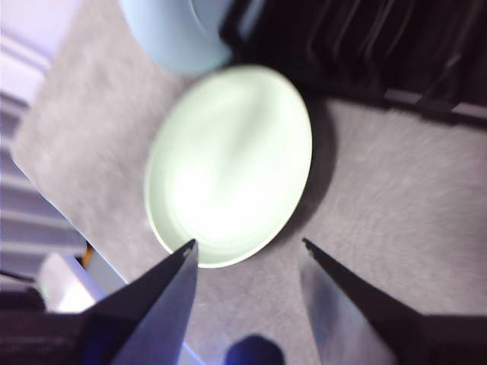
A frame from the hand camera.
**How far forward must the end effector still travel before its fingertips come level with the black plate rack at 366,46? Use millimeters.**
about 128mm

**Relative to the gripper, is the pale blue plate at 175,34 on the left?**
yes

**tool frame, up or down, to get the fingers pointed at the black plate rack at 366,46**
up

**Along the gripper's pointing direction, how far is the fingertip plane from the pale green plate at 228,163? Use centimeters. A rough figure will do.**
about 22cm

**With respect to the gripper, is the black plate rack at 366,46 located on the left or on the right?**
right

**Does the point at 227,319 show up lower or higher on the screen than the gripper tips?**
lower

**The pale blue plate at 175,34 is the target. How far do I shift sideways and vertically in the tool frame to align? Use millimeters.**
left 61mm, up 83mm

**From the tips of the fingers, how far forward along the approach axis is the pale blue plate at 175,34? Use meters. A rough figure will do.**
about 0.20m

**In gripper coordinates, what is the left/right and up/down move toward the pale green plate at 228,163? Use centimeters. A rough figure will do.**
left 2cm, down 4cm

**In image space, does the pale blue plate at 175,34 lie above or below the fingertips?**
above

